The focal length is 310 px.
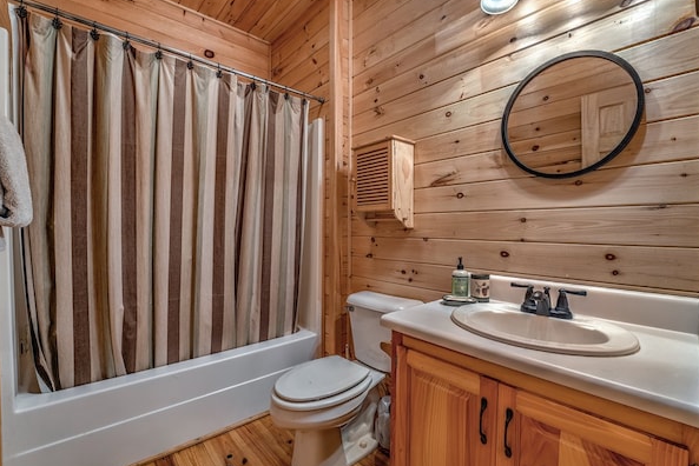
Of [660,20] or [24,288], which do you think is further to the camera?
[24,288]

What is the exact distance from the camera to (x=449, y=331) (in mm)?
922

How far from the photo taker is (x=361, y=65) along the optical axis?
1.94m

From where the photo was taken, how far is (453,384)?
90 centimetres

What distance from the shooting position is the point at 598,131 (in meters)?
1.01

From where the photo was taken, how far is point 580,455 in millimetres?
657

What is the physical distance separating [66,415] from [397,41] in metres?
2.35

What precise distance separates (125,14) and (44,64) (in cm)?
98

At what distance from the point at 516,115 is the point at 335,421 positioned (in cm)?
143

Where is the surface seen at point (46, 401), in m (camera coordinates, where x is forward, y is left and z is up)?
(1.31, 1.24, -0.69)

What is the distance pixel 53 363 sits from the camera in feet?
4.59

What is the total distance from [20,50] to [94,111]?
0.98ft

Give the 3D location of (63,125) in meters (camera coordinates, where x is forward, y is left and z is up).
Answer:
(1.38, 1.24, 0.47)

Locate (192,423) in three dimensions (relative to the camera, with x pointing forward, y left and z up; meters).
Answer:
(1.60, 0.79, -0.97)

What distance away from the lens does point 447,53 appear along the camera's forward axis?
4.77 ft

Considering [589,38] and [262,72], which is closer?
[589,38]

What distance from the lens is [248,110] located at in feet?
6.28

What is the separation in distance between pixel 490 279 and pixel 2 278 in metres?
1.93

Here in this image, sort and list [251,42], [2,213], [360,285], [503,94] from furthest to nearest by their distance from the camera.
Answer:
[251,42], [360,285], [503,94], [2,213]

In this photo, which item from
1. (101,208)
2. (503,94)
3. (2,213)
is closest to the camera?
(2,213)

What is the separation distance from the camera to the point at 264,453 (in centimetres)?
152

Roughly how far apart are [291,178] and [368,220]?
23.9 inches

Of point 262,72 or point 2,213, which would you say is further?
point 262,72
